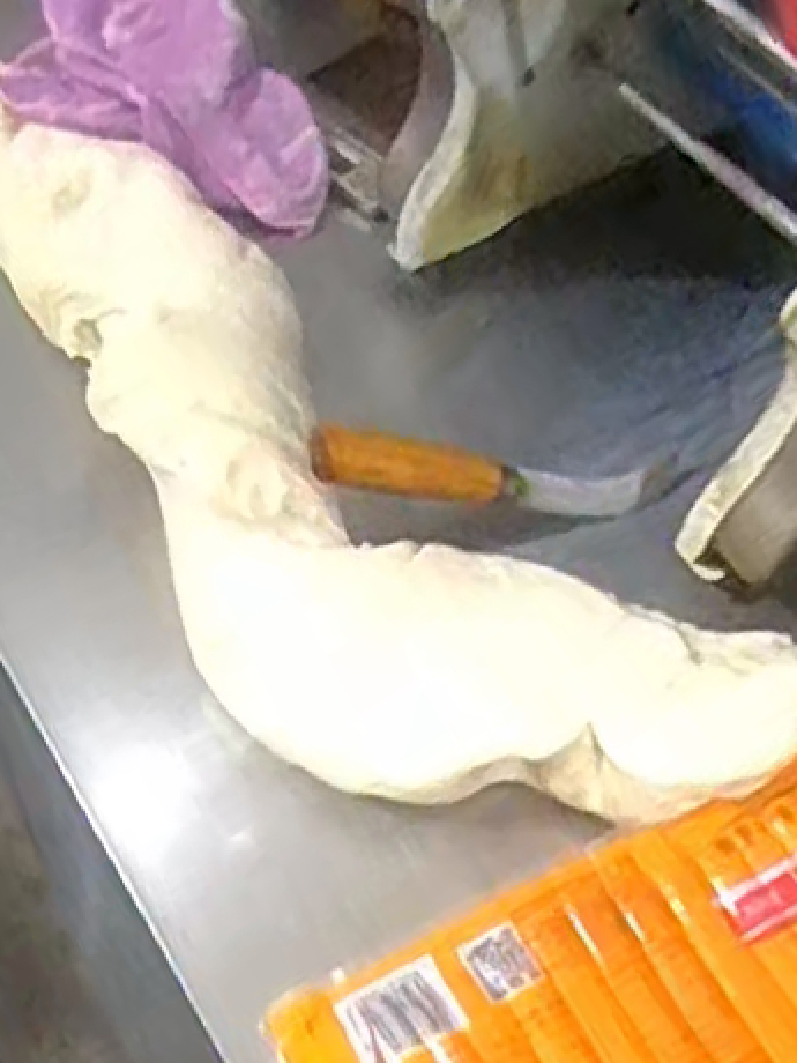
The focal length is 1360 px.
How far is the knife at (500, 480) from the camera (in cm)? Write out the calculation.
Opposite edges: (311, 452), (652, 497)
True size across the view ≈ 15.4 cm
Size in the image = sqrt((652 - 311)^2 + (497 - 452)^2) = 344 px
Distance from the camera = focal length * true size / size in the image = 1360 * 15.4 / 344 = 60.9 cm
